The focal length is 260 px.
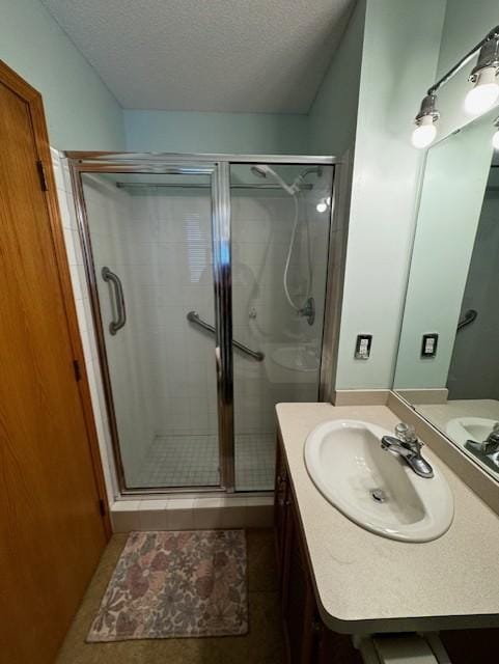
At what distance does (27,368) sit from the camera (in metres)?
0.91

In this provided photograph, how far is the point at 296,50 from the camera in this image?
3.97ft

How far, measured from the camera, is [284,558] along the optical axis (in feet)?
3.50

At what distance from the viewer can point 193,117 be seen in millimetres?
1757

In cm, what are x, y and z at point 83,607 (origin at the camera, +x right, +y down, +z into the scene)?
(-77, 128, 119)

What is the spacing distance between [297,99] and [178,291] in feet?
4.83

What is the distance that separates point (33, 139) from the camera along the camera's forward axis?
949 mm

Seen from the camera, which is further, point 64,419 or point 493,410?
point 64,419

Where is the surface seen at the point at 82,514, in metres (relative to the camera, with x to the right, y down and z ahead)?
(-0.80, 0.88, 1.23)

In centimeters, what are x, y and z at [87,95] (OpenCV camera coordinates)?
(-84, -122, 133)

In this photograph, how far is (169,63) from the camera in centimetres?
130

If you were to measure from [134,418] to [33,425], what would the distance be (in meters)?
0.93

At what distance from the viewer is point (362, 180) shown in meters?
1.06

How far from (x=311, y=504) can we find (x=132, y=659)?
3.57 ft

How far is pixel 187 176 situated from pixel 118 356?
1.15 metres

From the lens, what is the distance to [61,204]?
44.1 inches

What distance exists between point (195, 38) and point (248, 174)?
0.57 m

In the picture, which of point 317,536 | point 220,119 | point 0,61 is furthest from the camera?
point 220,119

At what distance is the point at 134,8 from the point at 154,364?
192cm

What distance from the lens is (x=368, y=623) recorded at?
503 millimetres

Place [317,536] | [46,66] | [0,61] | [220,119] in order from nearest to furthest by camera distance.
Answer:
[317,536] < [0,61] < [46,66] < [220,119]

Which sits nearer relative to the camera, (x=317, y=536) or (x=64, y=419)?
(x=317, y=536)
